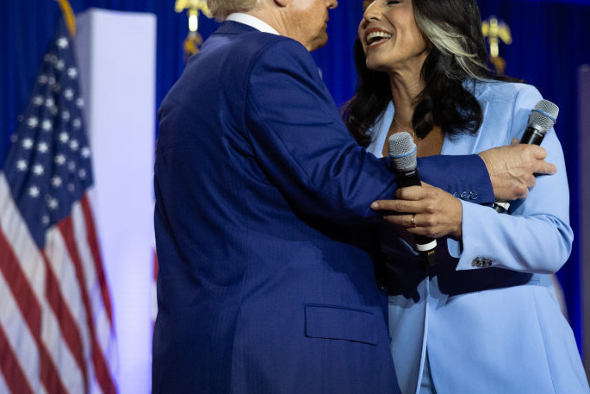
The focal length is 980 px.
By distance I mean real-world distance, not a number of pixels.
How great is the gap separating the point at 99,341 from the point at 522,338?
3.41 meters

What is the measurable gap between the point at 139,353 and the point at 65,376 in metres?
0.50

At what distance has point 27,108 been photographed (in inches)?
199

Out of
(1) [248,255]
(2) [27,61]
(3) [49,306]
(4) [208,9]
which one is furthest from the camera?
(2) [27,61]

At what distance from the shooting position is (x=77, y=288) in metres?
4.92

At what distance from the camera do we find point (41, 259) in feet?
16.1

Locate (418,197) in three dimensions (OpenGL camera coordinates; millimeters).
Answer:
(208, -1, -1671)

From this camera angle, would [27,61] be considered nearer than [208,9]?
No

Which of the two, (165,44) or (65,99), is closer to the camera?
(65,99)

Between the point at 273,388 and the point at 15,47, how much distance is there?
502cm

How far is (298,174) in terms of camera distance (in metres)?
1.65

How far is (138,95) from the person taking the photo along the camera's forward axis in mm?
5288

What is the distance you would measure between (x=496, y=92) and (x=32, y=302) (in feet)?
11.1

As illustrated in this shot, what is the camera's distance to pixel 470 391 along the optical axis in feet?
6.00

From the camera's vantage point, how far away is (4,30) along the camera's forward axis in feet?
20.2

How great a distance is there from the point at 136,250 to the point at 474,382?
11.8ft

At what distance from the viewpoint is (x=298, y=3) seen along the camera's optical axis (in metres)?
1.95

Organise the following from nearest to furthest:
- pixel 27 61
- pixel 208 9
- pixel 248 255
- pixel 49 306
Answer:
pixel 248 255 < pixel 208 9 < pixel 49 306 < pixel 27 61

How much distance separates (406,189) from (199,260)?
38 centimetres

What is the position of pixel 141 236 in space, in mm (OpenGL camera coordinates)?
(-819, -212, -5238)

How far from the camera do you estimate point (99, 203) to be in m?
5.20

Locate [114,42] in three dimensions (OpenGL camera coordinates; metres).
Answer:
(-0.97, 0.83, -5.27)
